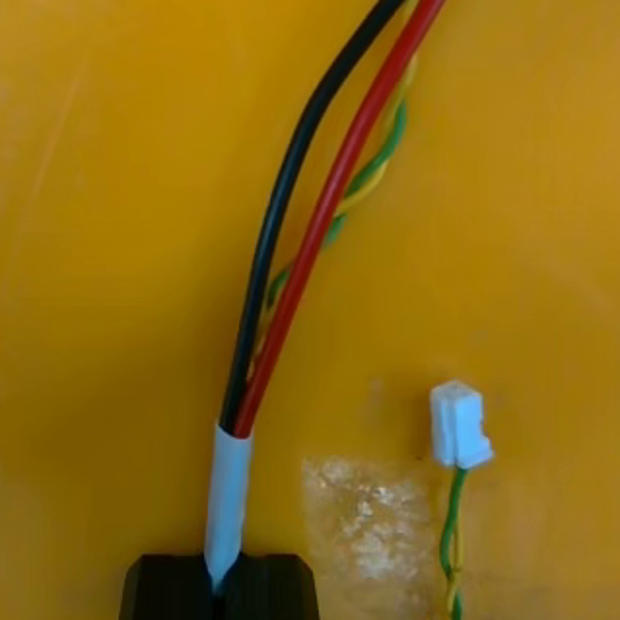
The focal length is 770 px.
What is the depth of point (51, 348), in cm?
8.8
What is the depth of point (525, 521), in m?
0.095
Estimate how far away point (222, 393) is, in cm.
8.9
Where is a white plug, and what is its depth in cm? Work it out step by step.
Pixel: (455, 422)
Edges: (449, 384), (466, 470)
Size in pixels = sqrt((466 - 449)**2 + (470 - 384)**2) = 88 px
Physical size ~ 1.0 cm
Depth = focal length * physical size / size in pixels = 770 * 1.0 / 88 = 8.8 cm
